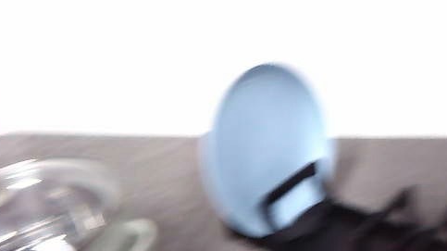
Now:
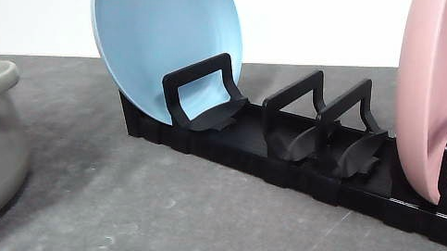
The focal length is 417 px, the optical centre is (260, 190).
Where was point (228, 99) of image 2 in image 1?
[318, 199]
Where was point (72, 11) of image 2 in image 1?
[171, 99]
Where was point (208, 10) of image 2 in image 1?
[298, 121]
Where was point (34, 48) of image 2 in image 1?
[139, 130]
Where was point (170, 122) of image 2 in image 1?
[268, 234]
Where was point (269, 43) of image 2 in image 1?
[352, 120]
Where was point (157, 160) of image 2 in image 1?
out of view
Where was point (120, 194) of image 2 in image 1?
out of view
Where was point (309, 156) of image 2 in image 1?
out of view
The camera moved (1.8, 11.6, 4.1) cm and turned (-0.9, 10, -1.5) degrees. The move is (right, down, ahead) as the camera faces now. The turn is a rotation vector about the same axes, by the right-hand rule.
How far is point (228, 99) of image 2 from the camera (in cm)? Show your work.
Same point in image 1: (318, 199)
Lens distortion: small
With the camera's turn undone = (318, 199) rotated by (0.9, -10, 1.5) degrees = (245, 193)
Shift in y = 193 - 99 = 94 px
Pixels from centre = 193 - 190 = 3 px
Depth = (focal length * move down - pixels from centre * move ahead) / shift = (417 * 11.6 - 3 * 4.1) / 94 = (4837.2 - 12.3) / 94 = 4824.9 / 94 = 51.3 cm
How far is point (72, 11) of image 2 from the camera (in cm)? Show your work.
Same point in image 1: (171, 99)
Lens distortion: small
With the camera's turn undone = (171, 99) rotated by (0.9, -10, 1.5) degrees = (93, 83)
Shift in y = 83 - 11 = 72 px
Pixels from centre = 83 - 190 = -107 px
Depth = (focal length * move down - pixels from centre * move ahead) / shift = (417 * 11.6 - (-107) * 4.1) / 72 = (4837.2 - (-438.7)) / 72 = 5275.9 / 72 = 73.3 cm
